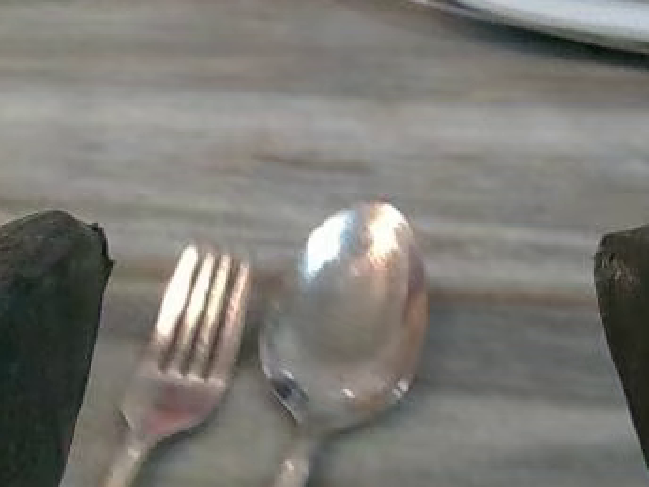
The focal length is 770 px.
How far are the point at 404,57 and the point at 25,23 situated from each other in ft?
0.701

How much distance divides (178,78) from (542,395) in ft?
0.765

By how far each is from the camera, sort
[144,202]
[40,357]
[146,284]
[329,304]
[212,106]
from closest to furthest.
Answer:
[40,357] → [329,304] → [146,284] → [144,202] → [212,106]

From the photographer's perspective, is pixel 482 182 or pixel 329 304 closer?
pixel 329 304

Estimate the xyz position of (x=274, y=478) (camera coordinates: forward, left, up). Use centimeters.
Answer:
(17.5, 1.2, -5.3)

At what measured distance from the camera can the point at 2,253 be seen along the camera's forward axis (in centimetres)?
8.0

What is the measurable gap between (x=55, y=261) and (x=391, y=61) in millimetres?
315

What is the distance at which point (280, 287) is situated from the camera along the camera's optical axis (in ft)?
0.750

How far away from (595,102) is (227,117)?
0.163m

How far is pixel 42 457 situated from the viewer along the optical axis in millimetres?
79

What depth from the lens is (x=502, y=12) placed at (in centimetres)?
37.7

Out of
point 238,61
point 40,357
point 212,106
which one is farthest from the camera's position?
point 238,61

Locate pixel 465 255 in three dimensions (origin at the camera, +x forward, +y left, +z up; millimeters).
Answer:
(245, -44, -4)

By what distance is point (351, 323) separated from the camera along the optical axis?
193 millimetres

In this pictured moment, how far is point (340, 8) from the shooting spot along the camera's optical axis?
44.2cm

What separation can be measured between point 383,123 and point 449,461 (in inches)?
6.86

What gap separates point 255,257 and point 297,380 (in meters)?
0.062

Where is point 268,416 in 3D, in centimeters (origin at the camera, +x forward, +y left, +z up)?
(18.9, 1.4, -4.2)

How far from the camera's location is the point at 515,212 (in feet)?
0.878

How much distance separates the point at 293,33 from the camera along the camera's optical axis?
408 millimetres

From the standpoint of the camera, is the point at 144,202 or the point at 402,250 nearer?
the point at 402,250

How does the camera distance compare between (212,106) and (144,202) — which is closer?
(144,202)

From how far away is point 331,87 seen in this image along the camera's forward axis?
13.82 inches
